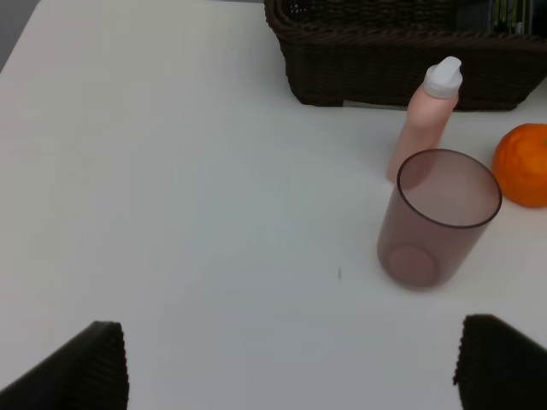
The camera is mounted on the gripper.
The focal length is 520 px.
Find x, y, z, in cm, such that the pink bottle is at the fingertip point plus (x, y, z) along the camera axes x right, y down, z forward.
[11.4, -10.0, 28.6]
